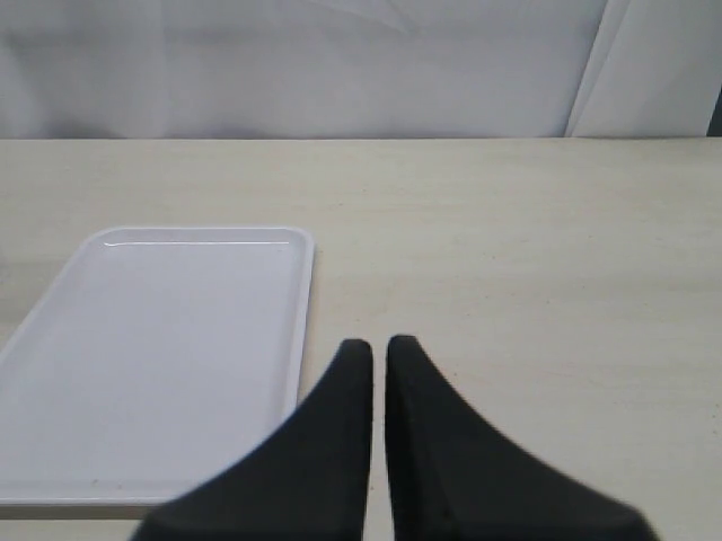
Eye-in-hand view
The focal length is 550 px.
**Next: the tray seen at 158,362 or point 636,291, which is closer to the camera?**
tray seen at 158,362

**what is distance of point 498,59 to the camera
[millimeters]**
581

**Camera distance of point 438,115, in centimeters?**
61.8

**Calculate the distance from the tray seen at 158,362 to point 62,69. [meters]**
0.405

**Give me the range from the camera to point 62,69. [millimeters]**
597

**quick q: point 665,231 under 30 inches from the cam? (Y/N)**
Y

